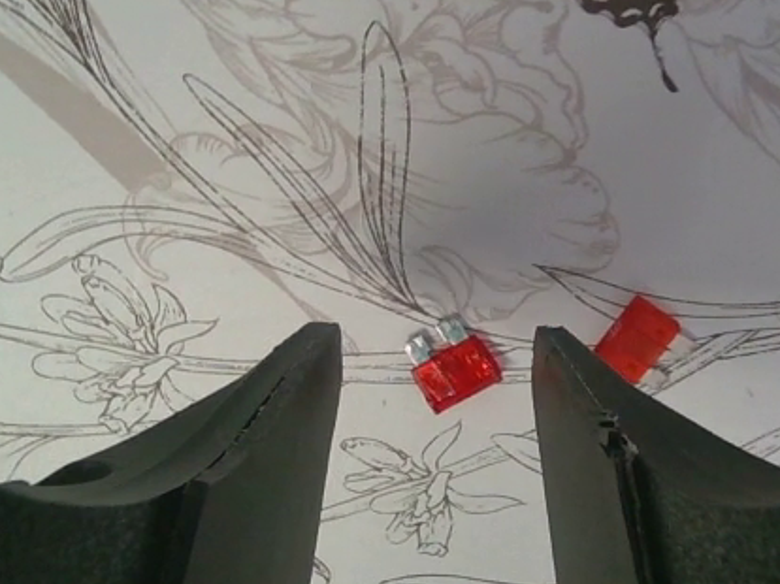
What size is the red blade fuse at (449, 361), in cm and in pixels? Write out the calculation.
Physical size ≈ 1.9 cm
Edges: (414, 380), (484, 343)
Size in the image = √((484 - 414)² + (380 - 343)²) = 79 px
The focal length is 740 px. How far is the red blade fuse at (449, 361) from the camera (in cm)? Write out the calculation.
Distance = focal length × physical size / size in the image = 740 × 1.9 / 79 = 17.8 cm
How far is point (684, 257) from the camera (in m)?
0.17
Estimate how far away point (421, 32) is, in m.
0.15
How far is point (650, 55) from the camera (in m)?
0.15
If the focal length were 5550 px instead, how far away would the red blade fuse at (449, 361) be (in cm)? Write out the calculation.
Distance = focal length × physical size / size in the image = 5550 × 1.9 / 79 = 133.5 cm
